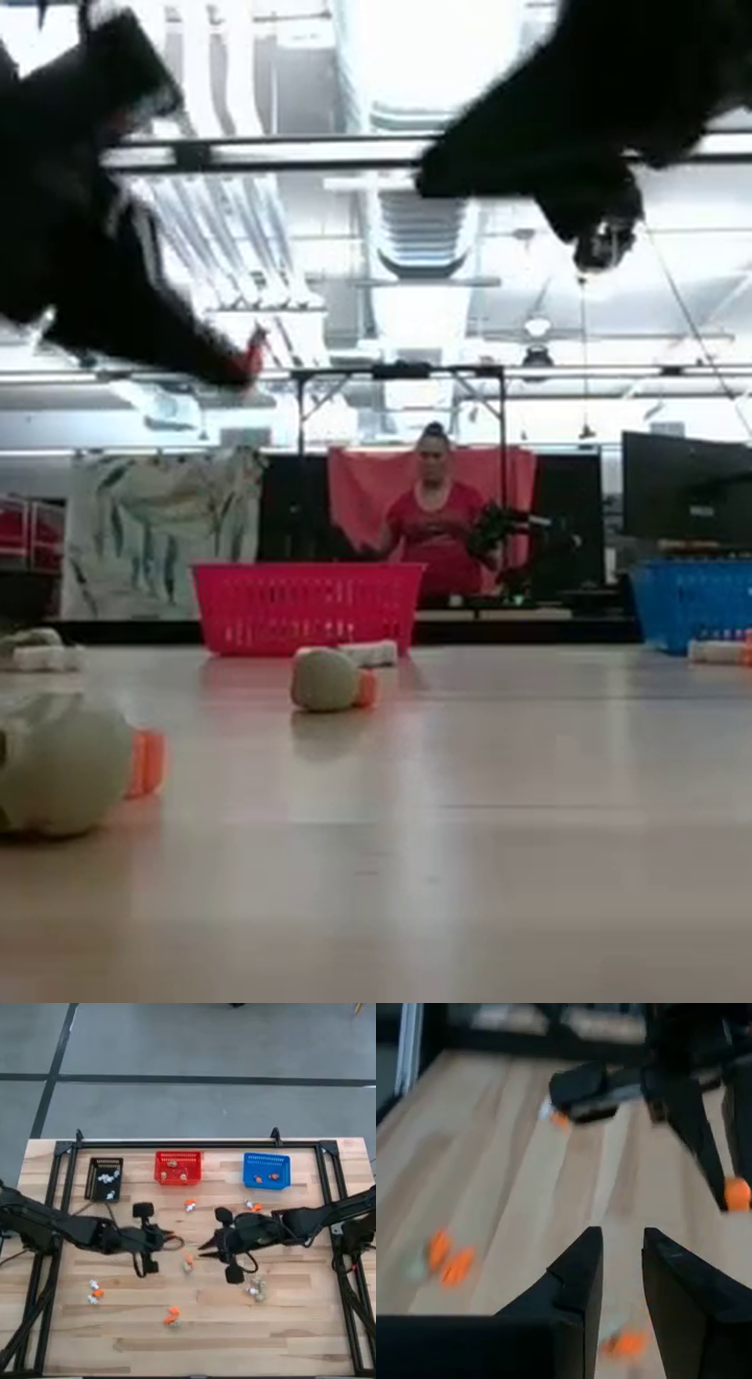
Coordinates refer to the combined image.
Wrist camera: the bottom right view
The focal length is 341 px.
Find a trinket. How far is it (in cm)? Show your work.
Position in the image: (736, 1193)
Endpoints: (738, 1177), (738, 1211)
Size in the image = 1211 - 1177 = 34 px
Physical size ≈ 1.8 cm
Depth = focal length · physical size / size in the image = 341 · 1.8 / 34 = 18.1 cm
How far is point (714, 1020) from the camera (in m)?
0.178
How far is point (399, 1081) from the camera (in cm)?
46.7
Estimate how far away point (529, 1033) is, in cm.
54.1
